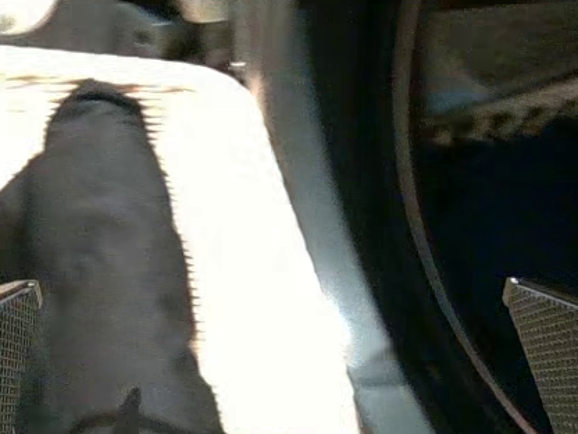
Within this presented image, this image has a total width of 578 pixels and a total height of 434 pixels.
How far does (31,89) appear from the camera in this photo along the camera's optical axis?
0.296m

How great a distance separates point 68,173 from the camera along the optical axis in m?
0.268

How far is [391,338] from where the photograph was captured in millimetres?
309

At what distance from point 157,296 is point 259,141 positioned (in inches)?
4.51

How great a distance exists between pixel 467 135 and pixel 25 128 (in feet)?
0.953

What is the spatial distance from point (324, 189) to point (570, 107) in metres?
0.240

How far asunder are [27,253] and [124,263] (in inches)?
2.11

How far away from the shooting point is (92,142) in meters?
0.281

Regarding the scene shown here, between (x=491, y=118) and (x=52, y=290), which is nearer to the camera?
(x=52, y=290)

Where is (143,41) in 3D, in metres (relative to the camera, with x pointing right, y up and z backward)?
(-0.084, 0.101, -0.311)

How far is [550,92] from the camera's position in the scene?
430mm

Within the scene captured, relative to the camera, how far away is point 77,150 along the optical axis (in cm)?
27.8

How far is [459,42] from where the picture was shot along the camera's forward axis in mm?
388

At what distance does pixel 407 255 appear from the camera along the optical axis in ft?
1.091

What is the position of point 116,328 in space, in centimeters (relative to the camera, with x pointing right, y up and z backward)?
(-7.5, -4.8, -22.6)

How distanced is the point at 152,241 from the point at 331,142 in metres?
0.117

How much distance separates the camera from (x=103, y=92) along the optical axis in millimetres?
304

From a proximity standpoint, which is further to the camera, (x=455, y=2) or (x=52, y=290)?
(x=455, y=2)

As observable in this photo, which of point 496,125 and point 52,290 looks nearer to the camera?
point 52,290

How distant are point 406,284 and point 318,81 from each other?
12.7 centimetres

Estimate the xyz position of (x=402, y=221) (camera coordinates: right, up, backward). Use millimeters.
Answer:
(66, -3, -336)
